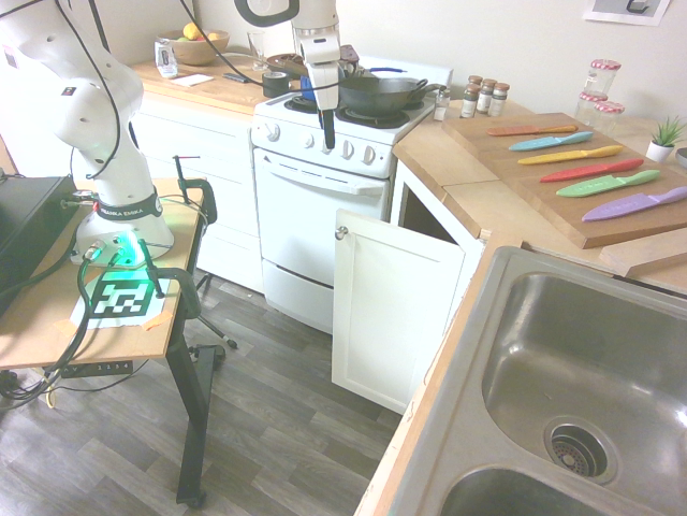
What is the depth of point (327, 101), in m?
0.766
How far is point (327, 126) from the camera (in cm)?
84.4
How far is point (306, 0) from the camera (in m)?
0.711
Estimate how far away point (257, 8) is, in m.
0.699
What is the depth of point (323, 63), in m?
0.740
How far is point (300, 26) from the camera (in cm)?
74.3
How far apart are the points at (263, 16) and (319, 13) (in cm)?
9.6
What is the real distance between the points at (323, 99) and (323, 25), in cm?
12.3
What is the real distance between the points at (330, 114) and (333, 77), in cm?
8.8
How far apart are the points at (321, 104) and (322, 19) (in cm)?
14.0
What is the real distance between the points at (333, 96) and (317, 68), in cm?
5.4
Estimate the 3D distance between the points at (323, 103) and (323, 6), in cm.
15.6
